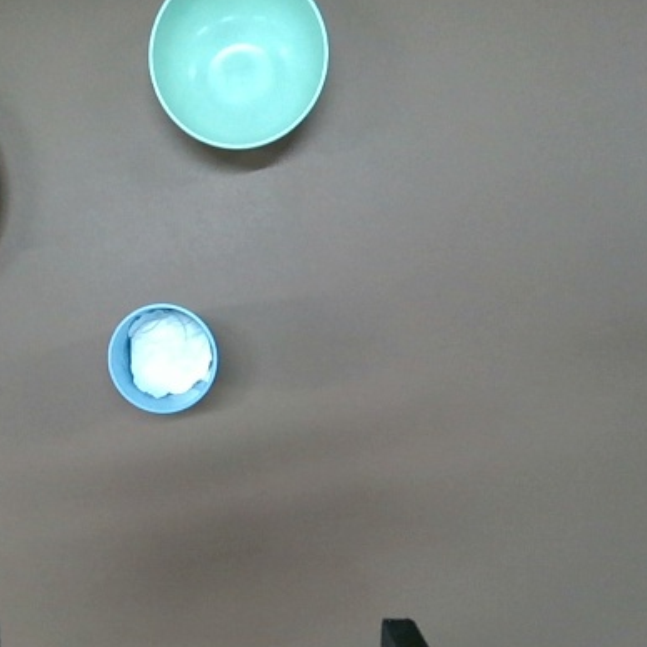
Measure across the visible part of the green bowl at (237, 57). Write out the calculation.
Physical span ≈ 13.4 cm
Edge pixels: (149, 65), (327, 65)
Apparent span = 327 - 149 = 178 px
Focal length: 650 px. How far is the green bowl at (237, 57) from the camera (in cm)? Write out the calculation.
Distance = focal length × physical span / apparent span = 650 × 13.4 / 178 = 48.9 cm
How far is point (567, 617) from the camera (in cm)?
60.0
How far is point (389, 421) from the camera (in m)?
0.574
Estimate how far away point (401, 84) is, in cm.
53.3
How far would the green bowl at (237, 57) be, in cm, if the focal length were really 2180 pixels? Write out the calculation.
Distance = focal length × physical span / apparent span = 2180 × 13.4 / 178 = 164.1 cm
